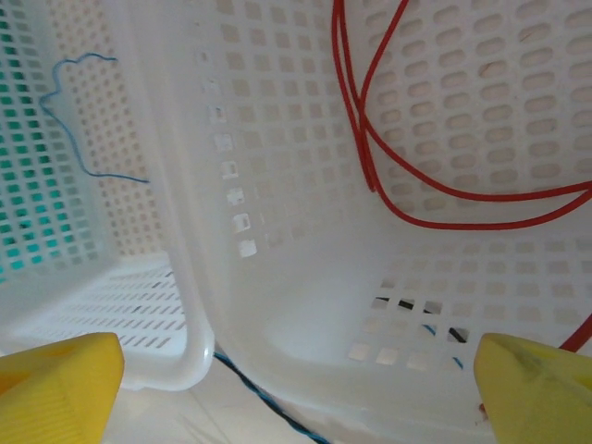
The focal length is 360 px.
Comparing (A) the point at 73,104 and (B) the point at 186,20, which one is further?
(A) the point at 73,104

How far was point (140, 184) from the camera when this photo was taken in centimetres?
30.2

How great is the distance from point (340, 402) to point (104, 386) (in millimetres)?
85

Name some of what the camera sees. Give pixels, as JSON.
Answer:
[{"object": "red cable", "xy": [393, 207]}, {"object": "blue-black strand", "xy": [264, 398]}, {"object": "blue cable", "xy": [74, 143]}]

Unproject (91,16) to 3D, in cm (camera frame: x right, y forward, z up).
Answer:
(-16.2, 28.7, 16.4)

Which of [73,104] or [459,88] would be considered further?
[73,104]

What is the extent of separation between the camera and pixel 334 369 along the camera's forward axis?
0.493 feet

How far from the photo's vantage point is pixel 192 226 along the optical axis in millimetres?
137

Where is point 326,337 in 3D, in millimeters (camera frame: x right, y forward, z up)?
(14, 162, -51)

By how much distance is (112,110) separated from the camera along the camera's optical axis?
29.9 cm

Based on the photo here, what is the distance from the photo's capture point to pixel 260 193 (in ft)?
0.487

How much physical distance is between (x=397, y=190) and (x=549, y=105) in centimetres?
7.4

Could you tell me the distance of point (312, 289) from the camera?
0.164m

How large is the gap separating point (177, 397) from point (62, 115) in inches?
11.28

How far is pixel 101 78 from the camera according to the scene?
0.298m

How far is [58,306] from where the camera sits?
0.983ft

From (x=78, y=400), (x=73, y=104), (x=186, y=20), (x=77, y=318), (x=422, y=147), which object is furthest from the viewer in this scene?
(x=73, y=104)

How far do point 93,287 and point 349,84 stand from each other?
275 millimetres
